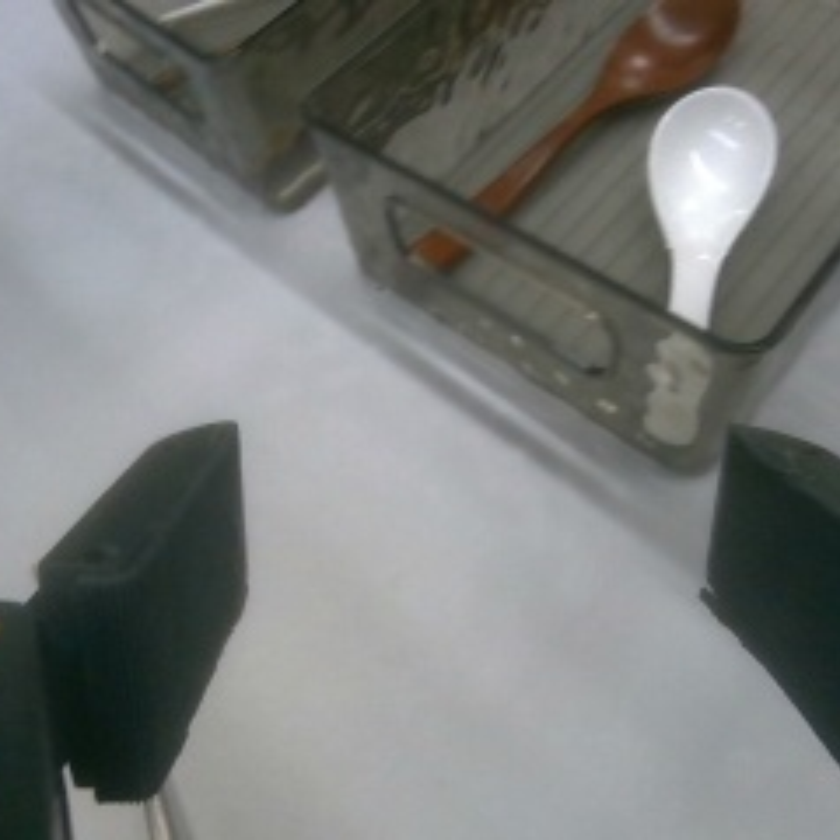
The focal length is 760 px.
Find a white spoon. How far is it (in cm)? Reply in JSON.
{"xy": [715, 145], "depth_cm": 27.0}
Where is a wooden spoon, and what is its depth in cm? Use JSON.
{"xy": [673, 40], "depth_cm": 29.3}
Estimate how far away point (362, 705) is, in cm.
22.2
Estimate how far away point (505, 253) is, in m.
0.205
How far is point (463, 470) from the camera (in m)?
0.251
